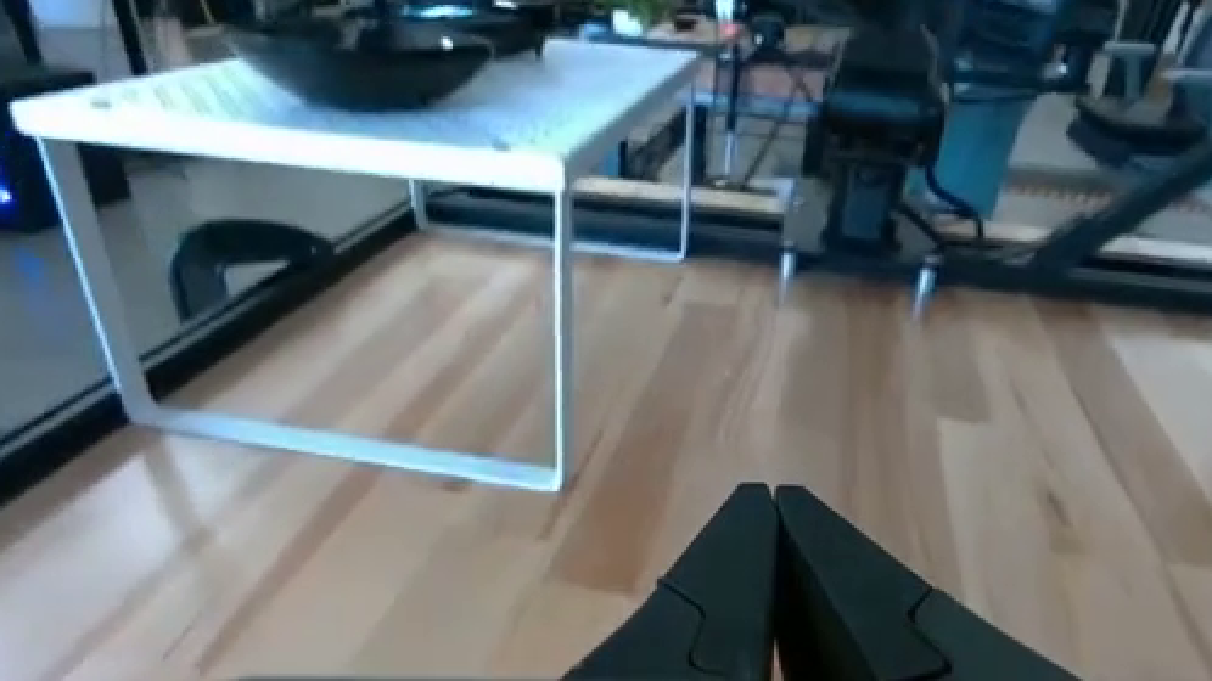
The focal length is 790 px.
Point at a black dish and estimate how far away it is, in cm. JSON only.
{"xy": [356, 64], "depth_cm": 32.1}
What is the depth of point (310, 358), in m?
0.462
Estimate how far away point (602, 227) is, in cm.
64.9
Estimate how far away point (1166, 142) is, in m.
2.387
